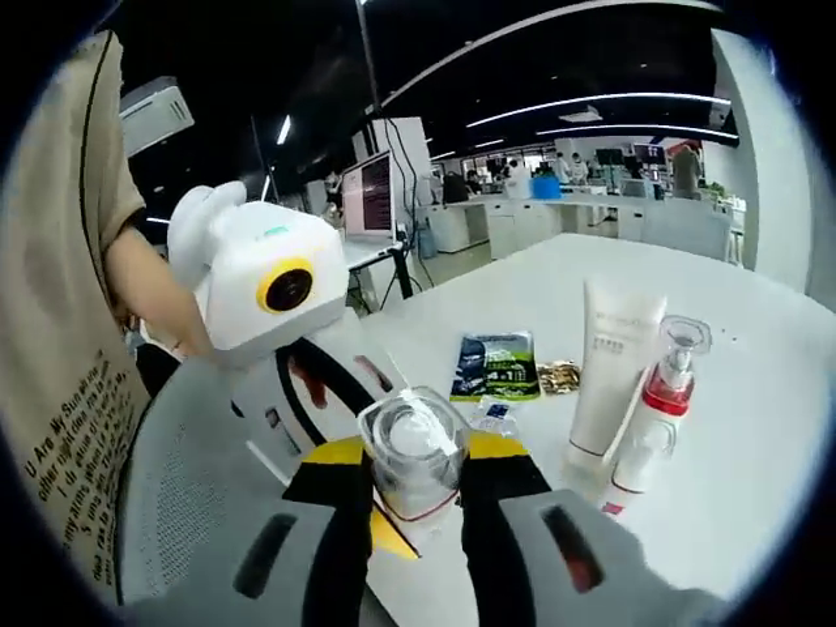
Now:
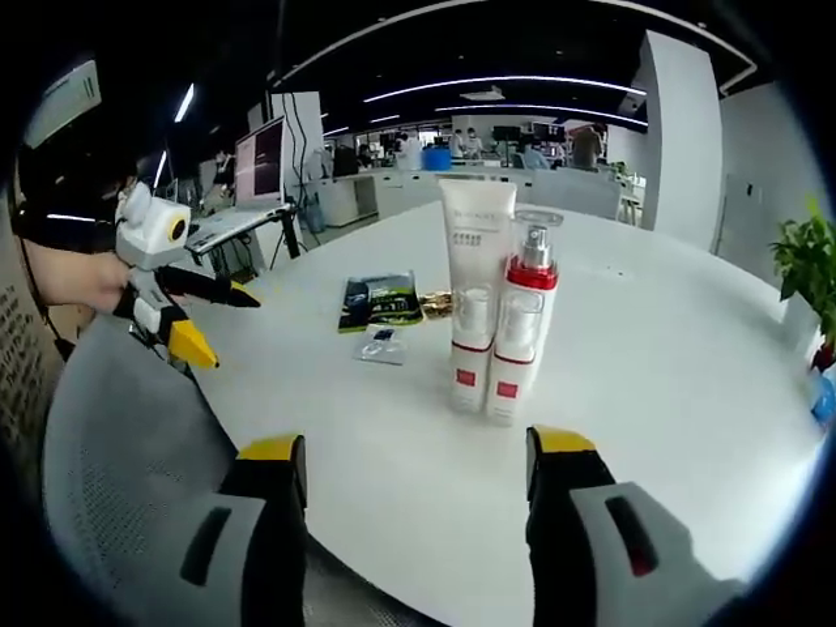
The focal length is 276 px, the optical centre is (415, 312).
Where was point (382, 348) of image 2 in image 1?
[494, 426]
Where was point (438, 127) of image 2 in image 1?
[542, 151]
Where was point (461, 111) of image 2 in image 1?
[562, 134]
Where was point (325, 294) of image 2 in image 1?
[438, 348]
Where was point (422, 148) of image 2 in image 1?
[531, 175]
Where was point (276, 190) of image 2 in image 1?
[386, 226]
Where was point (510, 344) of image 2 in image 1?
[629, 476]
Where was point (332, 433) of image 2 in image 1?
hidden
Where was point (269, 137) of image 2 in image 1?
[376, 172]
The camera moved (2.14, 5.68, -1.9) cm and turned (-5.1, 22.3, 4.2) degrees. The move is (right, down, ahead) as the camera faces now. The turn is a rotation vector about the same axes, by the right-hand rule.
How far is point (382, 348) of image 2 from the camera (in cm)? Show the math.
Same point in image 1: (494, 426)
Lens distortion: too large to triangulate
Depth by eye ≈ 32.3 cm
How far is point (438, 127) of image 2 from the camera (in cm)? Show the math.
Same point in image 1: (542, 151)
Lens distortion: too large to triangulate
Depth by eye ≈ 455.8 cm
